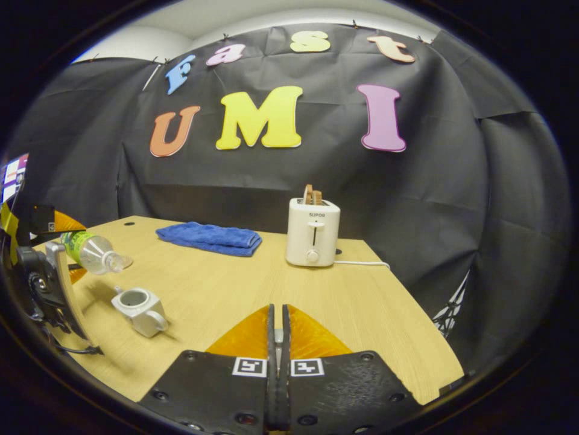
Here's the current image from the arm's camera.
Input: Do you know how wide the white toaster is (meters)?
Output: 0.122 m
Input: Do you think the white toaster or the blue towel is closer to the camera?
Output: The white toaster
